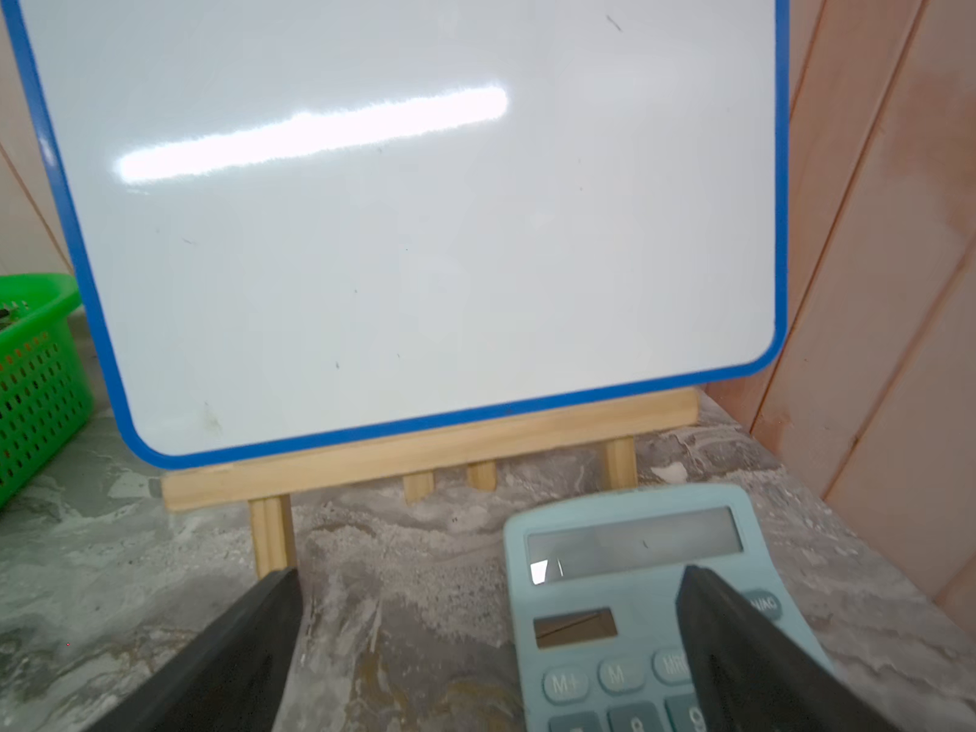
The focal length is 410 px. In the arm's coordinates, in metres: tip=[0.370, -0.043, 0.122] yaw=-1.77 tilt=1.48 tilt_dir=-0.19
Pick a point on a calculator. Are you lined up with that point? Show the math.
Calculator: at (601, 597)
Spot straight below the gripper: below the image
Offset right in the image ≈ 0.040 m
Offset up in the image ≈ 0.048 m
Image right, in the arm's axes = (cos(yaw), sin(yaw)) = (cos(-1.77), sin(-1.77)) = (-0.198, -0.980)
Image up, in the arm's axes = (-sin(yaw), cos(yaw)) = (0.980, -0.198)
Move = offset right × image right + offset up × image up = 0.040 × (-0.198, -0.980) + 0.048 × (0.980, -0.198) = (0.039, -0.049) m
New position = tip + move = (0.370, -0.043) + (0.039, -0.049) = (0.409, -0.092) m
Distance to move = √(0.039² + (-0.049)²) = 0.063 m
Lined up (within 0.02 m)? 0.063 ≥ 0.02, so no
